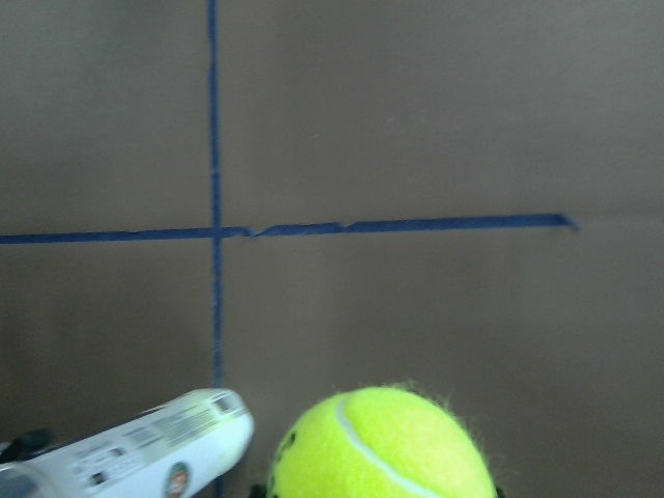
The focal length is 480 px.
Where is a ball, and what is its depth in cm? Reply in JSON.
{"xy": [369, 441], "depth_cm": 13.2}
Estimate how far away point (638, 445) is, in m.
0.350
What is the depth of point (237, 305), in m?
0.457
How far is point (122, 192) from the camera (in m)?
0.504
